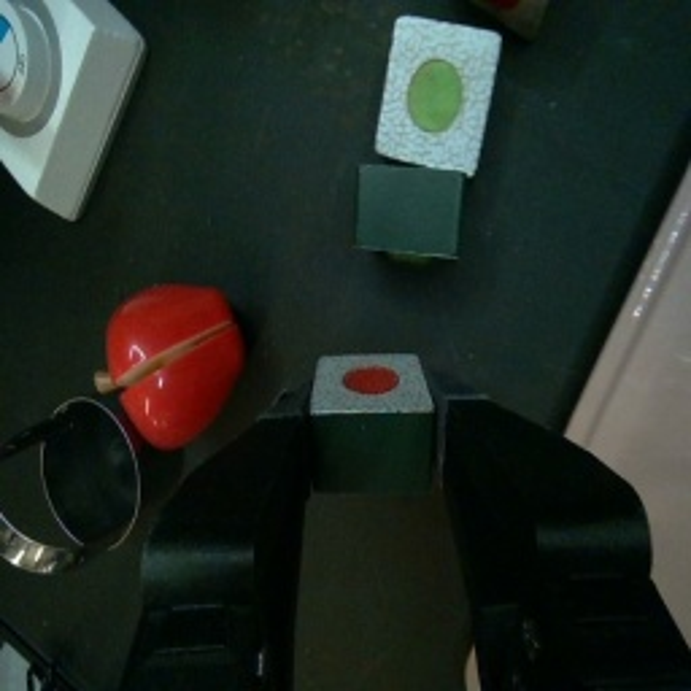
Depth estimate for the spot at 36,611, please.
about 11.1 inches
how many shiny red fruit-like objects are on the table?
there's just one.
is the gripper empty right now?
no, it has a small block between its fingers.
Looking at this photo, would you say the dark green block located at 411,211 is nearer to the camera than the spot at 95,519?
yes
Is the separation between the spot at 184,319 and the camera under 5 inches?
no
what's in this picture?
a black gripper is holding a small block with a red oval on it above a dark surface, with a shiny red toy fruit, a metal ring-shaped item, more blocks and a white device with a dial around it.
